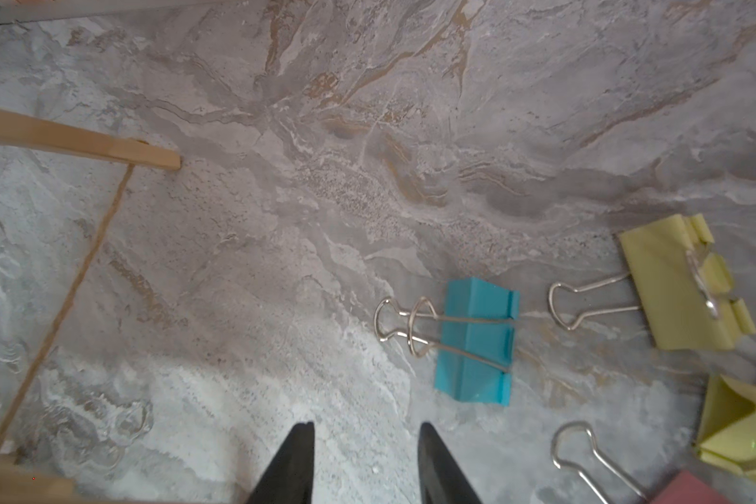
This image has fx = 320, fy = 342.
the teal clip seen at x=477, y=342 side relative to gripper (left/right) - right
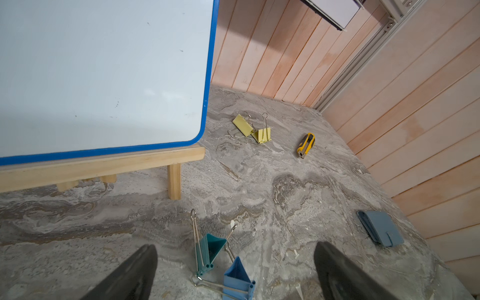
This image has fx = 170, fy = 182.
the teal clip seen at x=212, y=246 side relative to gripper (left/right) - left
